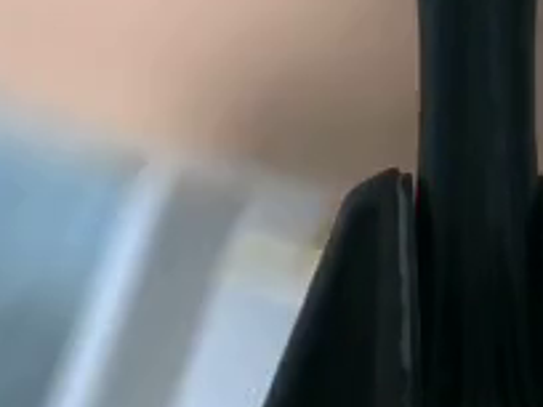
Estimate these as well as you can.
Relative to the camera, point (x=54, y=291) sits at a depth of 106.9 centimetres.
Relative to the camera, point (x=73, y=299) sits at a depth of 106.2 centimetres.
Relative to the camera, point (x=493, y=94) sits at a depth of 11.6 centimetres.
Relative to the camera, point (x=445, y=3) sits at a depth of 11.9 centimetres.
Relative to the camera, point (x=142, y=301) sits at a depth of 47.3 centimetres.
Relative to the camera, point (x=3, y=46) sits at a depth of 19.7 centimetres.
